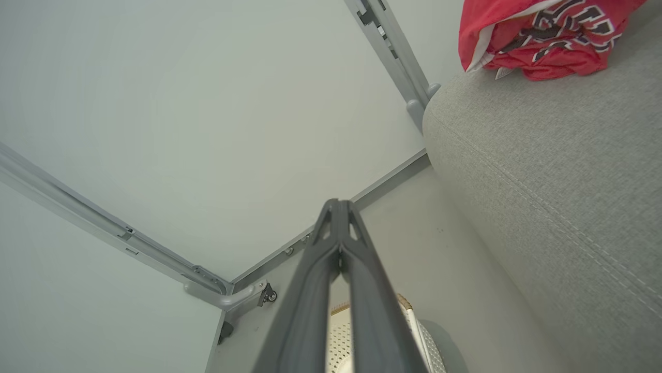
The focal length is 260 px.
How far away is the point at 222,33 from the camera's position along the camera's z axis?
594mm

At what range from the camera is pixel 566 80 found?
24.7cm

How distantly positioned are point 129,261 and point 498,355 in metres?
0.961

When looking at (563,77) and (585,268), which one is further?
(563,77)

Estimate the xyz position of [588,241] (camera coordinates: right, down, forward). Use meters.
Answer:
(0.193, 0.040, 0.182)

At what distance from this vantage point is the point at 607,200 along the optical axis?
0.578ft

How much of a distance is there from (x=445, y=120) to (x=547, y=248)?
0.235 m

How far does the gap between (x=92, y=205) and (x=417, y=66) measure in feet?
3.529

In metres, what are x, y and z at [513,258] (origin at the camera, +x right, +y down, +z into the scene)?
(0.204, 0.079, 0.278)

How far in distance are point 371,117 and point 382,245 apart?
1.236 feet

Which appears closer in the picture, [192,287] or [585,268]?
[585,268]

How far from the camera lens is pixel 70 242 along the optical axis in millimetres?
653

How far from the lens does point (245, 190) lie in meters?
0.824

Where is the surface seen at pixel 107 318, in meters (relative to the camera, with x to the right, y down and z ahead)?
(-0.578, 0.339, 0.631)

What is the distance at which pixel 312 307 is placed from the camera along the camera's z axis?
0.064 m

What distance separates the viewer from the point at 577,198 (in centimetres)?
19.5

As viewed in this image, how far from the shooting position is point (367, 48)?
0.642 m

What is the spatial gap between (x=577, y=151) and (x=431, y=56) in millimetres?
557

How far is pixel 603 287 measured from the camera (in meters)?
0.171

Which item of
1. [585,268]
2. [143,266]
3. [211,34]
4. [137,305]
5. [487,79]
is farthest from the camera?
[143,266]

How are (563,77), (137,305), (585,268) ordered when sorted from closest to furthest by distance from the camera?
(585,268), (563,77), (137,305)

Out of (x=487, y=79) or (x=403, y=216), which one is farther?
(x=403, y=216)

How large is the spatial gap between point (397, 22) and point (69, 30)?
0.777m
